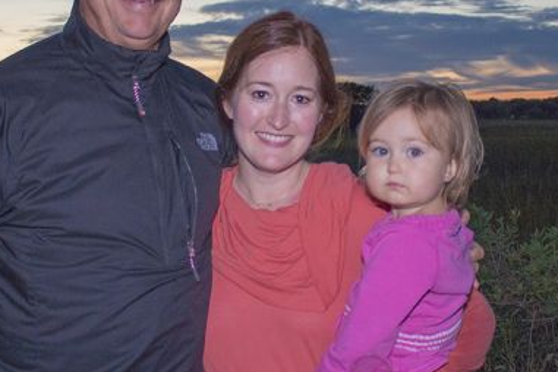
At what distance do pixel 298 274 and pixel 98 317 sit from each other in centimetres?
45

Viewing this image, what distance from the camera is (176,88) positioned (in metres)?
2.49

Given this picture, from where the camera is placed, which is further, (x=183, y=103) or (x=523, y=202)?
(x=523, y=202)

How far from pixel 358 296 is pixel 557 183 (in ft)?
50.4

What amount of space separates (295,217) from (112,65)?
0.53 m

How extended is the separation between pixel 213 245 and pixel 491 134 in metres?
28.7

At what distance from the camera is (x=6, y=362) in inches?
83.9

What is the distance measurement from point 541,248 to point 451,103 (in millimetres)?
3403

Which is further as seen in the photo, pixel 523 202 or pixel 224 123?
pixel 523 202

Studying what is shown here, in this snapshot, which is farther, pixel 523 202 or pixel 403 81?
pixel 523 202

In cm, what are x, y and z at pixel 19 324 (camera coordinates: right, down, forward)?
(-53, 28, 211)

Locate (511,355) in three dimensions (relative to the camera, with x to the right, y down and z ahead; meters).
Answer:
(1.24, 0.90, 5.43)

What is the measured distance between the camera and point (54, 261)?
211cm

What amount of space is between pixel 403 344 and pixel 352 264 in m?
0.23

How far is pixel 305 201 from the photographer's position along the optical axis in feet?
7.72

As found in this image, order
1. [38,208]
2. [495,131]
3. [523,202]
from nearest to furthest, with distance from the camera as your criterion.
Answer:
[38,208] < [523,202] < [495,131]

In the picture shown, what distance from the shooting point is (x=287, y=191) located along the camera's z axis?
7.82 feet

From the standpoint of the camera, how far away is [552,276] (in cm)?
567

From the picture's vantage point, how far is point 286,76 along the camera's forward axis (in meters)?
2.32

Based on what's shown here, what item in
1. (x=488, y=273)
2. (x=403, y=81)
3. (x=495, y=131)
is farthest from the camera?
(x=495, y=131)

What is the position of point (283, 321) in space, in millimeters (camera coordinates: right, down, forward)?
(10, 301, 2277)

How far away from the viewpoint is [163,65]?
2.52 m

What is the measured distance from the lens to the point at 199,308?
7.49ft
